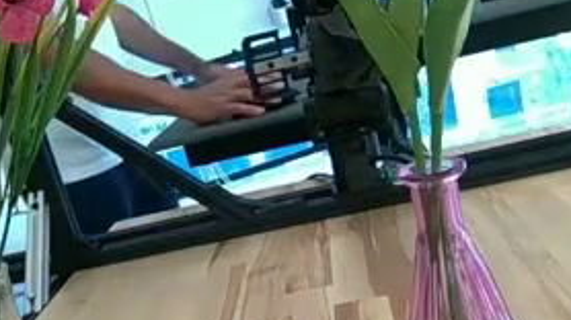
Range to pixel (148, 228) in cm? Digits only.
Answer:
85.1
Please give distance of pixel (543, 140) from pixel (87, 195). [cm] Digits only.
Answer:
55.5
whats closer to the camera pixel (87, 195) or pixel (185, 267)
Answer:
pixel (185, 267)
